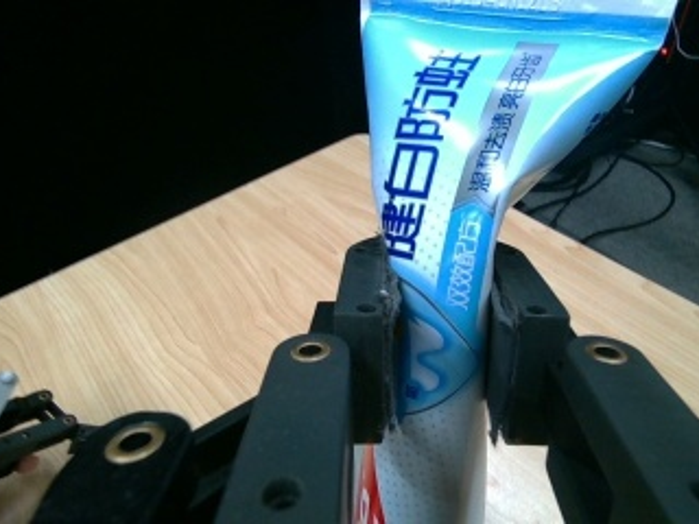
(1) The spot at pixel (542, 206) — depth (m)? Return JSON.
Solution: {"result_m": 1.491}
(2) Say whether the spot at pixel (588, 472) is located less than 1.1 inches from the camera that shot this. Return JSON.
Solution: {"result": false}
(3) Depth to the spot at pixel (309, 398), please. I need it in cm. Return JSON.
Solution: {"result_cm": 6.3}
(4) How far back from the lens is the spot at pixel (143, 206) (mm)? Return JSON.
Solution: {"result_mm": 790}
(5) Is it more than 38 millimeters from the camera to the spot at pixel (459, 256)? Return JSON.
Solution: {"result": true}
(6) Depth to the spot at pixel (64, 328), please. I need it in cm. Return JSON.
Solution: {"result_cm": 43.7}
